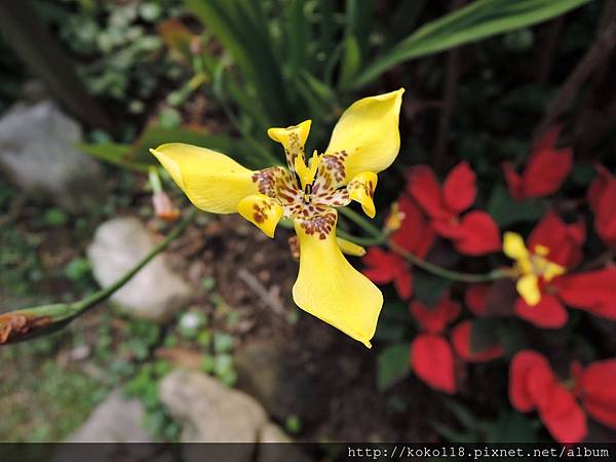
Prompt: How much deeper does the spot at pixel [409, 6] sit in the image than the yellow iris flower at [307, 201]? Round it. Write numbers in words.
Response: Twelve centimetres

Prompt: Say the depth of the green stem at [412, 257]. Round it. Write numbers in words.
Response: Thirty-two centimetres

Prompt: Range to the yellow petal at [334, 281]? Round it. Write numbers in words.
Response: Twenty-four centimetres

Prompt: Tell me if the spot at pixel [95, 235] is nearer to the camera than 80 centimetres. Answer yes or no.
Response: Yes

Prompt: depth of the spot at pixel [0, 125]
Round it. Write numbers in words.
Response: Forty-five centimetres

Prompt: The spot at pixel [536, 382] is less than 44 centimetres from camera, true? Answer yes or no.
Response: Yes

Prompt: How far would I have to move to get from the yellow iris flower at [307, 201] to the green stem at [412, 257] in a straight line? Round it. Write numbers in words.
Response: Eight centimetres

